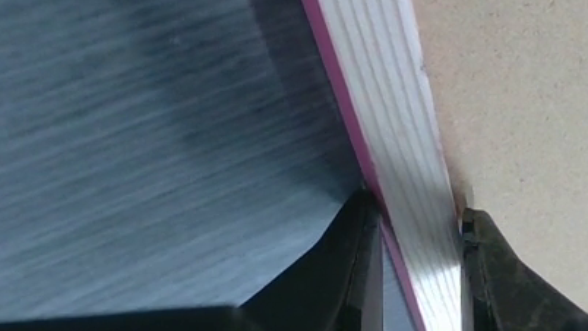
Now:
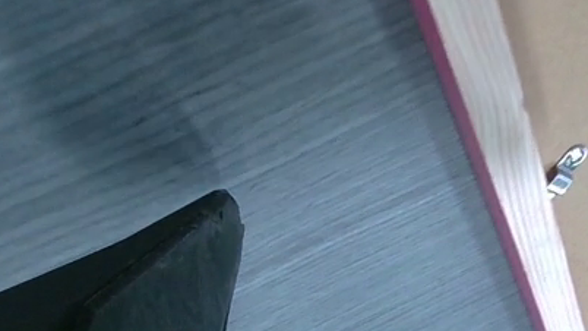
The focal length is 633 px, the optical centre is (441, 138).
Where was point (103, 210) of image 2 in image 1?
out of view
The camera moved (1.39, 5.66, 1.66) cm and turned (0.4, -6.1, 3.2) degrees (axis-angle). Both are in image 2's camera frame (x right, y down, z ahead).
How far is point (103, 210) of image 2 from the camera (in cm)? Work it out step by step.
Same point in image 1: out of view, so can't triangulate
Depth by eye ≈ 14.9 cm
